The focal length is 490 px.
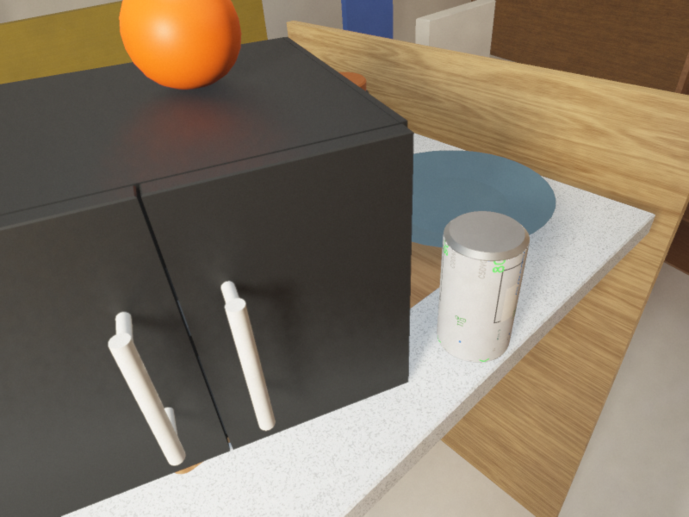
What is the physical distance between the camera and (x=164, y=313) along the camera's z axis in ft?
0.943

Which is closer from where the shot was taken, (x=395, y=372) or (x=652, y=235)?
(x=395, y=372)

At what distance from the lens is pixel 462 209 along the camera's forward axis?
631 millimetres

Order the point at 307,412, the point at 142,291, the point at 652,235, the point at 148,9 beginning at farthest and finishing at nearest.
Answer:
the point at 652,235 > the point at 307,412 > the point at 148,9 > the point at 142,291

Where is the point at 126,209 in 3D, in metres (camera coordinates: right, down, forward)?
(-0.109, -0.024, 0.245)

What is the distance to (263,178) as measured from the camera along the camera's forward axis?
265 millimetres

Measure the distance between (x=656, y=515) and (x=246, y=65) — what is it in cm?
142.2

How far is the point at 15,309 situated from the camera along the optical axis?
0.826 feet

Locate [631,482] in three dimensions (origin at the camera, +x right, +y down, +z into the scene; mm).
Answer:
(753, 586, 1289)

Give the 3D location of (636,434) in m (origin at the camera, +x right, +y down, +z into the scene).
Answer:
(0.827, 0.500, 1.394)

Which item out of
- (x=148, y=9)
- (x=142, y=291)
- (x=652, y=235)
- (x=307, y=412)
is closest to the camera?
(x=142, y=291)

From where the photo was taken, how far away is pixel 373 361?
38.7 centimetres

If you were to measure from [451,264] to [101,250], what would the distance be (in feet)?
0.819

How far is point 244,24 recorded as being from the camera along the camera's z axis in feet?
3.289

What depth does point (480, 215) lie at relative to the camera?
405 mm

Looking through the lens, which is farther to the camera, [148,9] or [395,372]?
[395,372]

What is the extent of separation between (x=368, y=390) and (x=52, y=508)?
0.240 metres

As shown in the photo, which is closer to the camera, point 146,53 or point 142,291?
point 142,291

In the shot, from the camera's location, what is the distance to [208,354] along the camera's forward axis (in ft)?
1.044

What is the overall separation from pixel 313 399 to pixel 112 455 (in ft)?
0.476

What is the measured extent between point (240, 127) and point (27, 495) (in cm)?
27.9

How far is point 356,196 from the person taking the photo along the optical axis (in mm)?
294

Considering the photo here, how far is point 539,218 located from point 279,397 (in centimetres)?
38.1
